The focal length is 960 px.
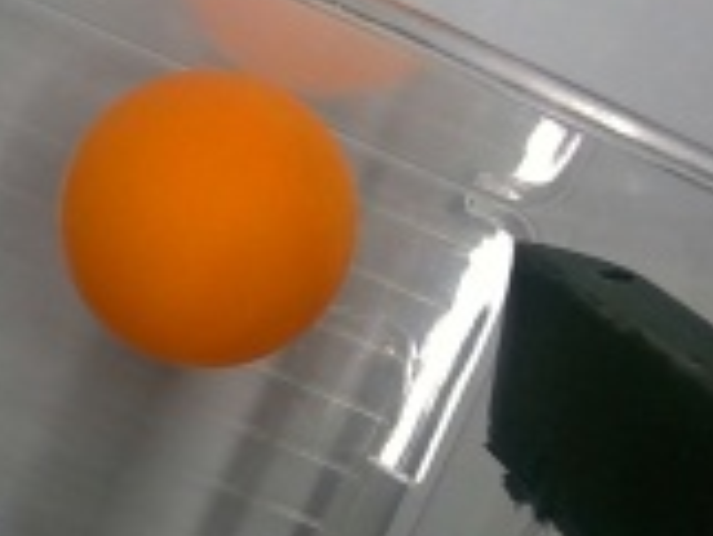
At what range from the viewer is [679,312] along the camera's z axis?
9.7 cm

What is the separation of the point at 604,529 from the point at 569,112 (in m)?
0.095

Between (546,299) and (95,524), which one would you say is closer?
(546,299)

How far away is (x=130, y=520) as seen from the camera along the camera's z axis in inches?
6.53

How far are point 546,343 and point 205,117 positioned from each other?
0.049m

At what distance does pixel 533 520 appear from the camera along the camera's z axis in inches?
7.21

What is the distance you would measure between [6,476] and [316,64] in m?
0.089

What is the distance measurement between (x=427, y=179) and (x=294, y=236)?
2.01 inches

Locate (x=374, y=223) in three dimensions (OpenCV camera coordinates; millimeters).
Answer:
(2, -8, 168)

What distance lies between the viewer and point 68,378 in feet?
0.526

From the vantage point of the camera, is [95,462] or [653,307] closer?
[653,307]

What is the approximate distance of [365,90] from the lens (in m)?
0.166

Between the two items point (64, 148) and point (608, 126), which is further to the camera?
point (608, 126)

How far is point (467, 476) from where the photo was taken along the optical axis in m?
0.180

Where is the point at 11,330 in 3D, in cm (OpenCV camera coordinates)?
(-5.9, 1.1, 15.7)

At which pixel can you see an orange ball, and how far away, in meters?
[210,219], 0.120 meters

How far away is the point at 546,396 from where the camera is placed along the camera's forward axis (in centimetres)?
10.4

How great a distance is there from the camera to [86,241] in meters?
0.122
